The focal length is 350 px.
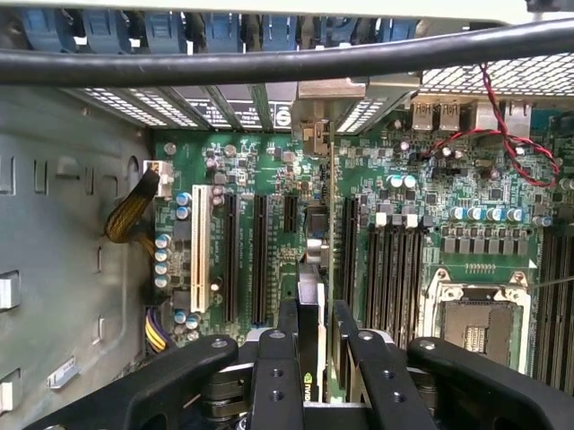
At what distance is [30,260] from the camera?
140 millimetres

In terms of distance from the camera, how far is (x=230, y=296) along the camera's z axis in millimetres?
246

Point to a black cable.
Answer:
(269, 64)

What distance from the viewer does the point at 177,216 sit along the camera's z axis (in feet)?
0.803

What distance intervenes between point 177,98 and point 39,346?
12.3 cm

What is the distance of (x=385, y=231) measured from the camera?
0.797 ft

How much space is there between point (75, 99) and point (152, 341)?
0.143 m

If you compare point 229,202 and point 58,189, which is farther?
point 229,202

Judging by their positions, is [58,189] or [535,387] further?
[58,189]

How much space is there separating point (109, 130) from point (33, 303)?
100 millimetres

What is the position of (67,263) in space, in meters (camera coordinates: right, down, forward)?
(-0.102, 0.021, 0.164)

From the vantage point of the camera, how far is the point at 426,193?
0.246 meters

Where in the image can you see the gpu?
[313,251]

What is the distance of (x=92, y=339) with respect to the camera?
18.8cm

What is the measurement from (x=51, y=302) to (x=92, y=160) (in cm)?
7.3

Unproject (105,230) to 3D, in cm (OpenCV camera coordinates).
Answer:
(-9.6, 0.6, 18.5)

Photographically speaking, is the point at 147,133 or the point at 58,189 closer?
the point at 58,189

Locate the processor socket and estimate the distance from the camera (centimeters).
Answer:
(475, 318), 24.9 centimeters

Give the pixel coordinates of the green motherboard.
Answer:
(260, 179)

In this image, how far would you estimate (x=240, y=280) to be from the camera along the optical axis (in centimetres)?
24.8

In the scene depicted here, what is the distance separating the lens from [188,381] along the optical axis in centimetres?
9.0
